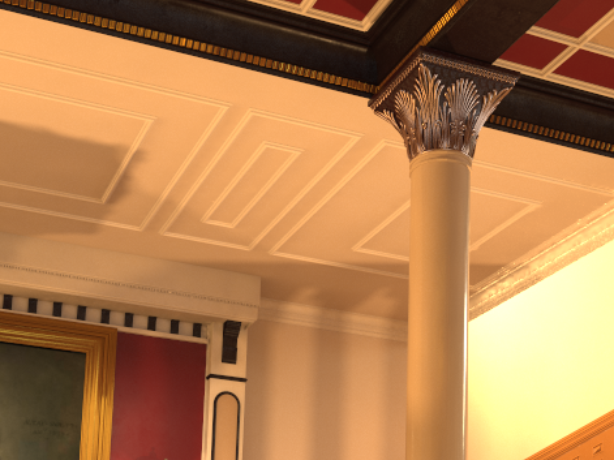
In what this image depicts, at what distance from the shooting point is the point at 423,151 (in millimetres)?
6948

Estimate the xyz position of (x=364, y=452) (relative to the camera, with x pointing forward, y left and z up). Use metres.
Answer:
(11.76, -0.62, -2.28)

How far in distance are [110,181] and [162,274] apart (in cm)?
163

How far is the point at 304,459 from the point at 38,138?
4414 mm

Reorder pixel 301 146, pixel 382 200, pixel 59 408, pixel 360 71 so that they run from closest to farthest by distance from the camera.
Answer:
pixel 360 71 < pixel 301 146 < pixel 382 200 < pixel 59 408

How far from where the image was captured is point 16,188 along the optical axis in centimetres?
962

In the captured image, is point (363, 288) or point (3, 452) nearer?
point (3, 452)

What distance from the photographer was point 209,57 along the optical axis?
704 cm

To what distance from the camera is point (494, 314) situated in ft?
42.7

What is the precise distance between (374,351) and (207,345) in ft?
6.49

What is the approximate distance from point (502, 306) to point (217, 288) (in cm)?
370

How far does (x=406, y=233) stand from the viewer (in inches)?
406

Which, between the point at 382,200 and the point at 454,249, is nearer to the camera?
the point at 454,249

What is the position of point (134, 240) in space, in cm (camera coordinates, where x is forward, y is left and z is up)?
(1056, 157, -10)

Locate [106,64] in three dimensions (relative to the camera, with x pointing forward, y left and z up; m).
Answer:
(7.93, 1.34, 1.04)

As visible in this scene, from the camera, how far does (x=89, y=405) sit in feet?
34.5

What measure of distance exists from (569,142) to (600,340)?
611 cm

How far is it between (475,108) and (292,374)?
5322 mm

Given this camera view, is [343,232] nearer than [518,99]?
No

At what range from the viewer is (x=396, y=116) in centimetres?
719

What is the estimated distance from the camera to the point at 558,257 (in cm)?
1050

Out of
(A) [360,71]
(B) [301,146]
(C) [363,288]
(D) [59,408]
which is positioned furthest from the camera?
(C) [363,288]

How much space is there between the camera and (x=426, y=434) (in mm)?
6253
